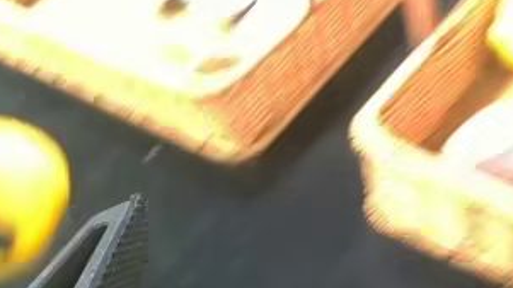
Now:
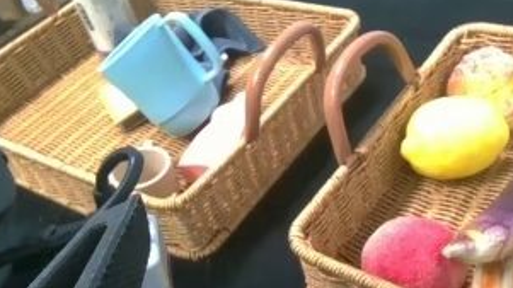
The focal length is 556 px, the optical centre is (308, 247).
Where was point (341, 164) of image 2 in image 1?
[422, 40]
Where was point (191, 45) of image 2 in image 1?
out of view
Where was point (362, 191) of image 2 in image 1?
[446, 78]
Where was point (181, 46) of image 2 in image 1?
out of view
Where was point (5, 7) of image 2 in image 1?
out of view
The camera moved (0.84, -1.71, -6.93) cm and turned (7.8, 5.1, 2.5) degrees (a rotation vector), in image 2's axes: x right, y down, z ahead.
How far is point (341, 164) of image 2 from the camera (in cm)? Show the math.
Same point in image 1: (422, 40)
Lens distortion: small
With the camera's turn undone = (422, 40) rotated by (-7.8, -5.1, -2.5) degrees = (361, 121)
Shift in y = 121 − 164 = -43 px
Pixels from centre = 121 − 247 = -126 px
Depth = (focal length × move down − pixels from centre × move ahead) ÷ shift = (556 × (-1.71) − (-126) × (-6.93)) ÷ (-43) = (-950.76 − 873.18) ÷ (-43) = -1823.94 ÷ (-43) = 42.4 cm
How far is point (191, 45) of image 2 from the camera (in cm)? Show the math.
Same point in image 1: out of view, so can't triangulate
Depth by eye ≈ 64.0 cm
